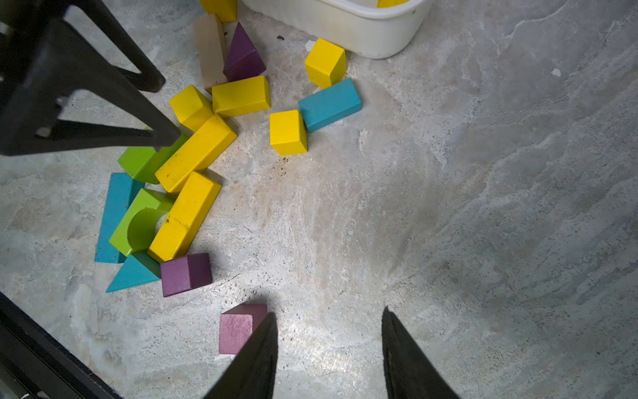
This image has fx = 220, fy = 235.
Question: distance camera the purple cube at 238,328
In centimeters, please. A rough figure will do.
Answer: 19 centimeters

Question: Quick check: how far is pixel 503,247 from pixel 414,30 (centimeters)? A rough figure will do.
Answer: 21 centimeters

Question: How far into the scene is pixel 201,234, counting from the camera (centimeters)? A rough figure will do.
Answer: 24 centimeters

Question: Looking at this photo, what's the depth of pixel 510,84 (centimeters)? A rough figure will do.
Answer: 23 centimeters

Question: Find the distance between pixel 447,385 and the camera. In centimeters, please. A rough figure will do.
Answer: 6 centimeters

Question: Distance of the purple cube at 238,328 relative to pixel 447,385 (centimeters)? A rough figure will do.
Answer: 18 centimeters

Question: Distance of pixel 414,30 from the lens (centimeters)? A rough figure will do.
Answer: 22 centimeters

Question: i need the depth for pixel 233,246
In centimeters, please. A rough figure will do.
Answer: 23 centimeters

